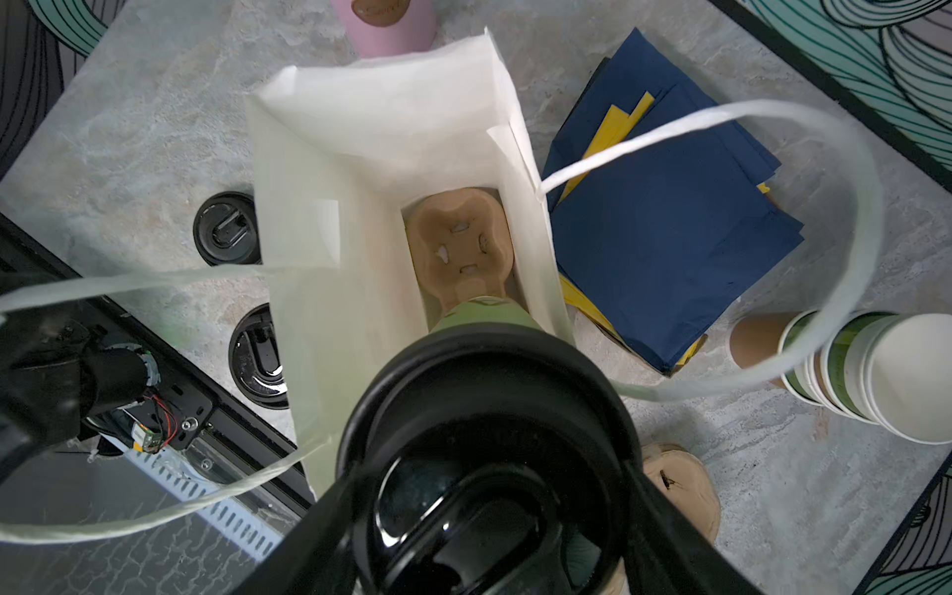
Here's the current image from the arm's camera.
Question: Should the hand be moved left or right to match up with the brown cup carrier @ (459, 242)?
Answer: left

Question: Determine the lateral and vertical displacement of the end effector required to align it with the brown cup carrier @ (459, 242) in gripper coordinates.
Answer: left 1.2in, down 1.3in

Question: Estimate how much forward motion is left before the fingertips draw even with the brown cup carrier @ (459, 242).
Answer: 11.8in

